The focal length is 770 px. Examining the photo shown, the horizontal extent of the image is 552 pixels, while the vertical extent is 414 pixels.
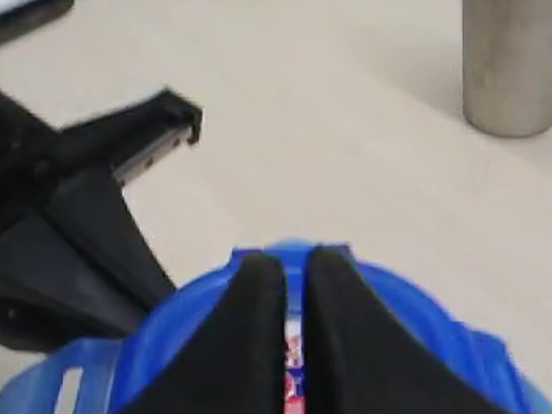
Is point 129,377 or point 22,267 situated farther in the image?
point 22,267

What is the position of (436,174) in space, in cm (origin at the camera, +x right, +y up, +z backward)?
(10.7, 2.2, -51.8)

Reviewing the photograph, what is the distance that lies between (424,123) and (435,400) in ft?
1.647

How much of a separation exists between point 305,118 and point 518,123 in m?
0.150

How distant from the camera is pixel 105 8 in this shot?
0.720 meters

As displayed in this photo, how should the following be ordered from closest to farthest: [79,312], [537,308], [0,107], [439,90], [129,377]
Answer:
[129,377] → [79,312] → [0,107] → [537,308] → [439,90]

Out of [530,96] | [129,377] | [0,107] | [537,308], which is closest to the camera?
[129,377]

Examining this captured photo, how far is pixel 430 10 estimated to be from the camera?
2.275 ft

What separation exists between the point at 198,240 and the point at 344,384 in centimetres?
40.3

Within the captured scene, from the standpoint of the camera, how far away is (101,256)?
0.227 m

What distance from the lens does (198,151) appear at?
546mm

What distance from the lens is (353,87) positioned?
60.1 cm

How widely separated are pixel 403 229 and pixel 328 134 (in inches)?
4.29

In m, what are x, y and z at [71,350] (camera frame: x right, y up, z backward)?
(-0.052, -0.036, -0.202)

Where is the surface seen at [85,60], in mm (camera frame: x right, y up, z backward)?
(-163, 125, -648)

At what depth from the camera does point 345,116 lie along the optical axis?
572mm

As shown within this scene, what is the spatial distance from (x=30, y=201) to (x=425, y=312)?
125 millimetres

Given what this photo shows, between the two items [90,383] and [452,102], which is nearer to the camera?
[90,383]

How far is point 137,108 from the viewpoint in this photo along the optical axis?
11.00 inches

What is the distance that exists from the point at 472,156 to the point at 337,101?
11.3 cm

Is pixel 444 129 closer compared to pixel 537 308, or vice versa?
pixel 537 308

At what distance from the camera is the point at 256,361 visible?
83mm

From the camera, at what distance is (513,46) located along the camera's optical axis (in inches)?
19.25
